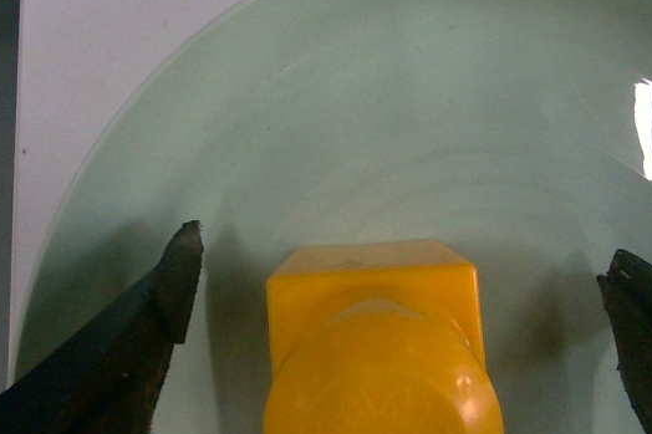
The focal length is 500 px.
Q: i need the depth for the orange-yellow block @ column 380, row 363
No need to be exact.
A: Estimated at 3 in.
